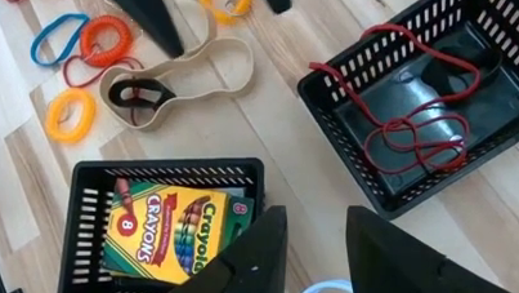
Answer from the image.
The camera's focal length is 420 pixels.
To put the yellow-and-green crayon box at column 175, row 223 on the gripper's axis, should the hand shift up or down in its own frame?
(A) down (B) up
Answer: (A)
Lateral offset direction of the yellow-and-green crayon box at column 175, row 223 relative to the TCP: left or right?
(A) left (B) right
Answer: (A)
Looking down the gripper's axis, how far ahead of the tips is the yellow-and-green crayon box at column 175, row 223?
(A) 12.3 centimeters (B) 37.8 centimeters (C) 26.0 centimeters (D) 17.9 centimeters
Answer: (D)
